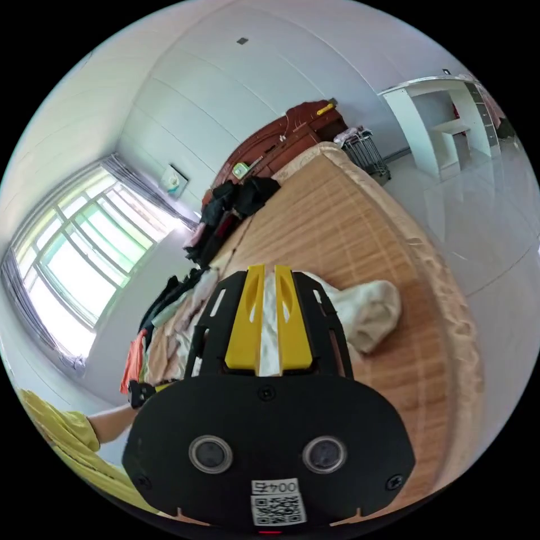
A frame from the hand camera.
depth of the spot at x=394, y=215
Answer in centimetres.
25.1 cm
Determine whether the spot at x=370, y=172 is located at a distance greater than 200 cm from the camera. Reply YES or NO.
NO
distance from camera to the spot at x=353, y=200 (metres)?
0.377 m
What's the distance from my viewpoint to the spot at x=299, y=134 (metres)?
1.130 m
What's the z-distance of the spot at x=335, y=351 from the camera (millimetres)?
63 mm
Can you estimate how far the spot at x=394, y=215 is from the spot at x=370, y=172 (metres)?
1.498 m
